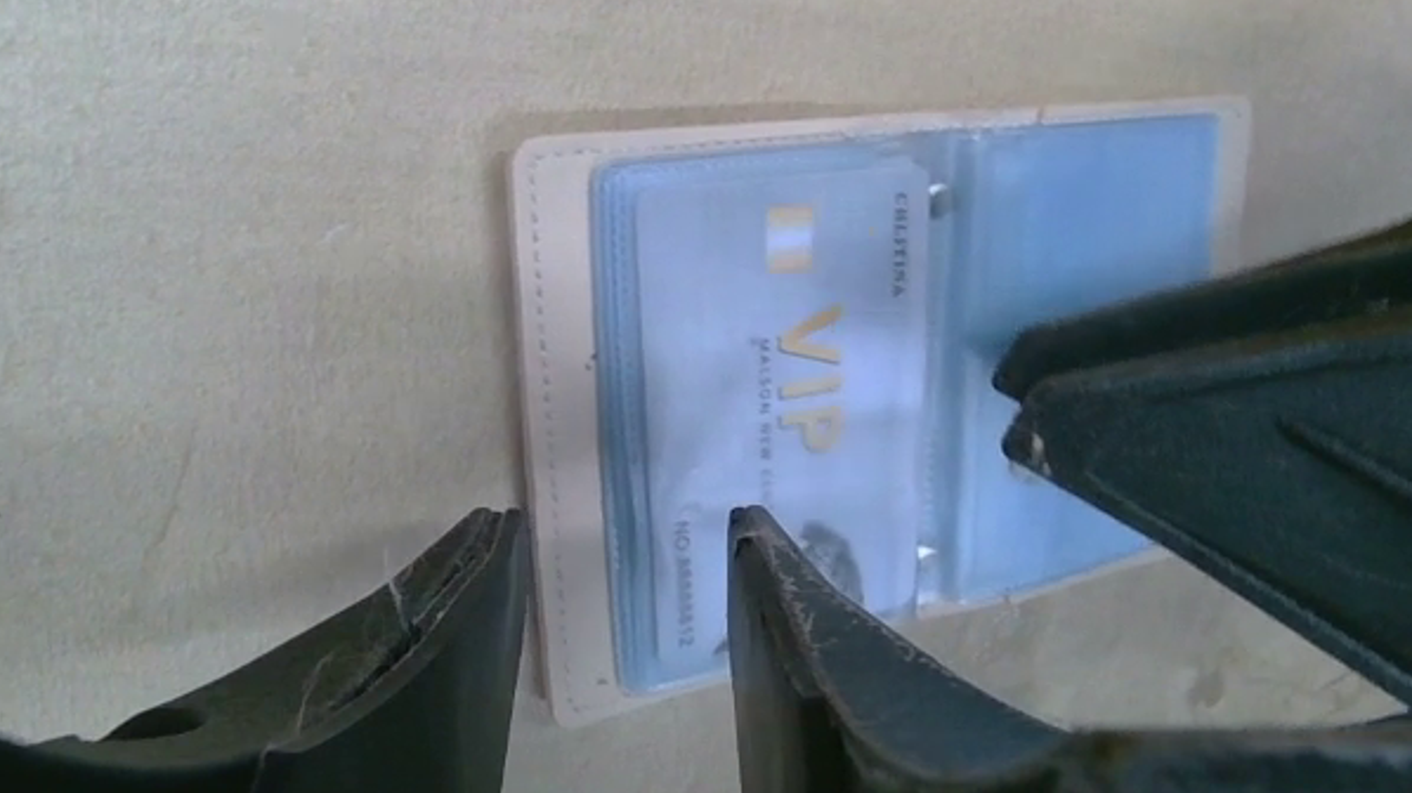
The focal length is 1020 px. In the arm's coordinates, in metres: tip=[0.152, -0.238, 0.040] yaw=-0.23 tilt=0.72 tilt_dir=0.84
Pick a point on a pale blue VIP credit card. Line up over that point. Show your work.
Pale blue VIP credit card: at (782, 253)
Where the gripper would land: (564, 471)
Offset right in the image ≈ 0.040 m
Offset up in the image ≈ 0.036 m
Image right, in the arm's axes = (cos(yaw), sin(yaw)) = (cos(-0.23), sin(-0.23)) = (0.974, -0.228)
Image up, in the arm's axes = (-sin(yaw), cos(yaw)) = (0.228, 0.974)
Move = offset right × image right + offset up × image up = 0.040 × (0.974, -0.228) + 0.036 × (0.228, 0.974) = (0.047, 0.026) m
Goal = tip + move = (0.152, -0.238) + (0.047, 0.026) = (0.199, -0.212) m
Length of the move = √(0.047² + 0.026²) = 0.054 m
Lined up already (within 0.02 m)? 0.054 ≥ 0.02, so no
